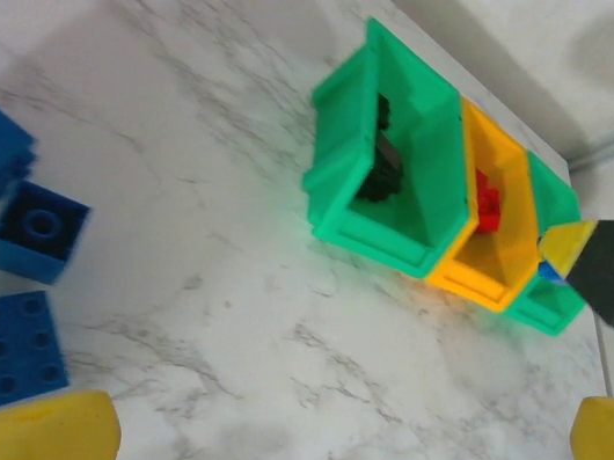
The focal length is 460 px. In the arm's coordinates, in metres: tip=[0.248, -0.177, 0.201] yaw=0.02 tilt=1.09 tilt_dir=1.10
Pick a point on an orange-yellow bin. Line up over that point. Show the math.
Orange-yellow bin: pixel (484, 280)
Where the gripper would land: (92, 437)
Error right in the picture: about 0.301 m
Error up in the picture: about 0.152 m
Picture right, in the arm's axes = (cos(yaw), sin(yaw)) = (cos(0.02), sin(0.02)) = (1.000, 0.020)
Picture up, in the arm's axes = (-sin(yaw), cos(yaw)) = (-0.020, 1.000)
Move = error right * picture right + error up * picture up = 0.301 * (1.000, 0.020) + 0.152 * (-0.020, 1.000) = (0.298, 0.158) m
New position = tip + move = (0.248, -0.177) + (0.298, 0.158) = (0.546, -0.019) m
Length of the move = sqrt(0.298^2 + 0.158^2) = 0.337 m
Lined up before moving (within 0.02 m)? 0.337 >= 0.02, so no
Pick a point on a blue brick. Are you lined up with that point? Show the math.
Blue brick: pixel (36, 231)
Where the gripper would land: (92, 437)
Error right in the picture: about -0.050 m
Error up in the picture: about 0.086 m
Picture right, in the arm's axes = (cos(yaw), sin(yaw)) = (cos(0.02), sin(0.02)) = (1.000, 0.020)
Picture up, in the arm's axes = (-sin(yaw), cos(yaw)) = (-0.020, 1.000)
Move = error right * picture right + error up * picture up = -0.050 * (1.000, 0.020) + 0.086 * (-0.020, 1.000) = (-0.052, 0.085) m
New position = tip + move = (0.248, -0.177) + (-0.052, 0.085) = (0.196, -0.092) m
Length of the move = sqrt((-0.052)^2 + 0.085^2) = 0.100 m
Lined up (within 0.02 m)? 0.100 >= 0.02, so no
